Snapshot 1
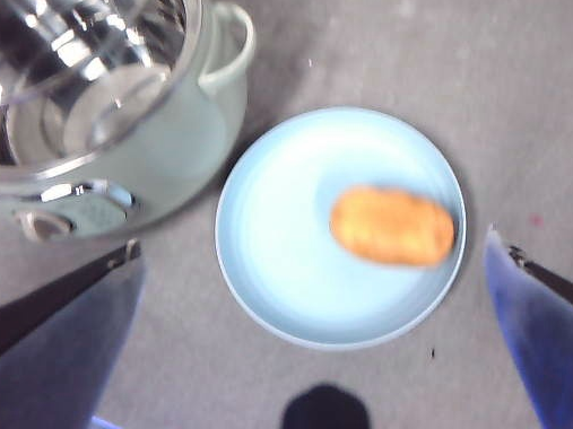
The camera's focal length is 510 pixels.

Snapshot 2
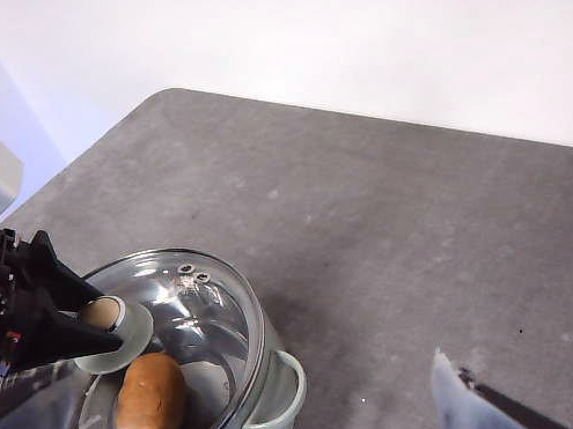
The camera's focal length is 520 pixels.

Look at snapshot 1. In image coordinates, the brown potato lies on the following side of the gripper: right.
